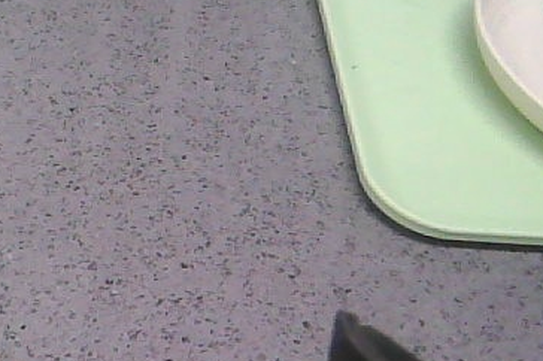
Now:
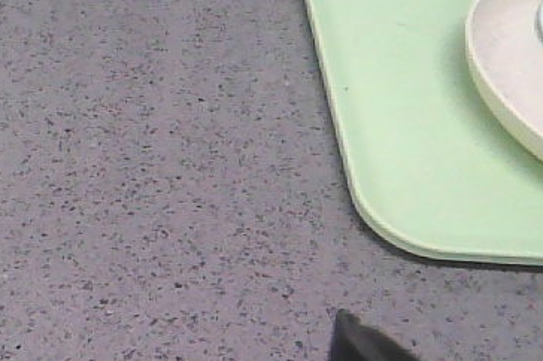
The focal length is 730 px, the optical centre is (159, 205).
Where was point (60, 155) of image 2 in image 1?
[64, 135]
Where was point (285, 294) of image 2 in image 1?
[292, 275]
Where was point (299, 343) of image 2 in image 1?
[305, 324]
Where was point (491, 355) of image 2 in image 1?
[500, 336]
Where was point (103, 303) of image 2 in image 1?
[108, 283]
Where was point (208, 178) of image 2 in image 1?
[214, 158]
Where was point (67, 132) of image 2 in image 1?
[71, 110]
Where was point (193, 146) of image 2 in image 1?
[198, 126]
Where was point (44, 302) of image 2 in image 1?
[48, 282]
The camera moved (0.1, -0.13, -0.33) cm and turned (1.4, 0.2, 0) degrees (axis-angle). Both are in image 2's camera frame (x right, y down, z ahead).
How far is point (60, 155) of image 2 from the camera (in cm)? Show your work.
Match in image 1: (64, 135)
Lens distortion: small
Corrected for the turn = (64, 135) rotated by (-1.4, -0.2, 0) degrees = (62, 153)
Shift in x = 62 - 60 = 2 px, too small to triangulate
Depth by eye ≈ 33.6 cm
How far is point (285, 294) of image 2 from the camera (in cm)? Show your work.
Match in image 1: (292, 275)
Lens distortion: small
Corrected for the turn = (292, 275) rotated by (-1.4, -0.2, 0) degrees = (290, 293)
Shift in x = 290 - 285 = 5 px, too small to triangulate
Depth by eye ≈ 29.8 cm
